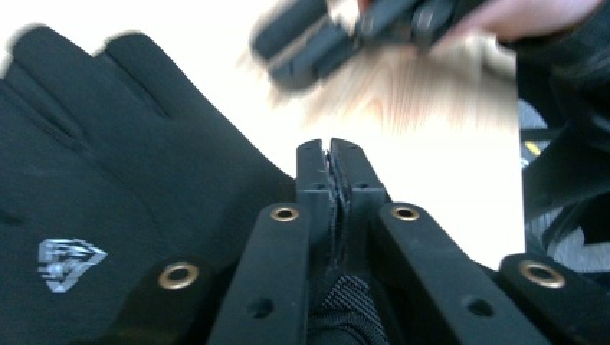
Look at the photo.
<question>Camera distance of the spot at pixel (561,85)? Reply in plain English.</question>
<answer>Roughly 25.1 centimetres from the viewpoint.</answer>
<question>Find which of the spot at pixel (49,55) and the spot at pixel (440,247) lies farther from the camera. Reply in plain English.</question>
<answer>The spot at pixel (49,55) sits farther back.</answer>
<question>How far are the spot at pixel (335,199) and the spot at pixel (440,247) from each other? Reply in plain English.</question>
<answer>Roughly 3.4 centimetres.</answer>
